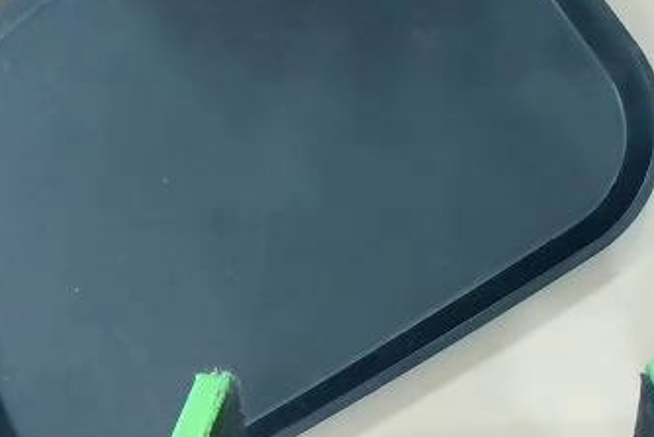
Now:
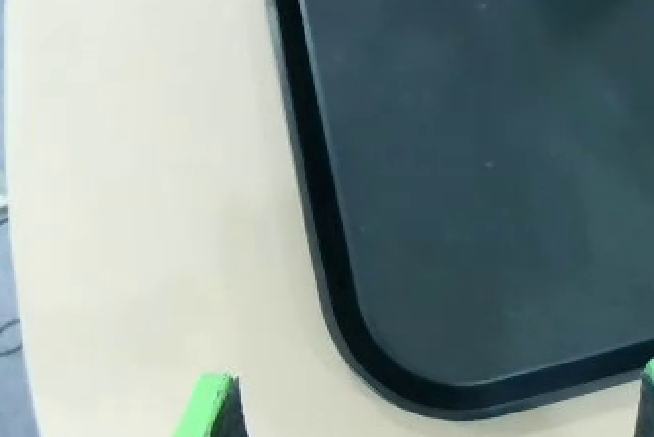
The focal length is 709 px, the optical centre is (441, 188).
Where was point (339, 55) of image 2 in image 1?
out of view
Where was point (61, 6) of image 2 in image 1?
out of view
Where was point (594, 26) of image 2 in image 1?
[137, 117]
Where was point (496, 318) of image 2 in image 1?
[116, 432]
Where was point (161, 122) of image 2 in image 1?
out of view
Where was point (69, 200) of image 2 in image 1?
out of view
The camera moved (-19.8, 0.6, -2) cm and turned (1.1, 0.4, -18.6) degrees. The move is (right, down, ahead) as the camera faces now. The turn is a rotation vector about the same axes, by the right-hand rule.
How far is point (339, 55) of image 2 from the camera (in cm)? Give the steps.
In image 1: out of view, so can't triangulate
Depth by eye ≈ 32.7 cm
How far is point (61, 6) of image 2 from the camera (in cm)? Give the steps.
In image 1: out of view, so can't triangulate
Depth by eye ≈ 34.8 cm
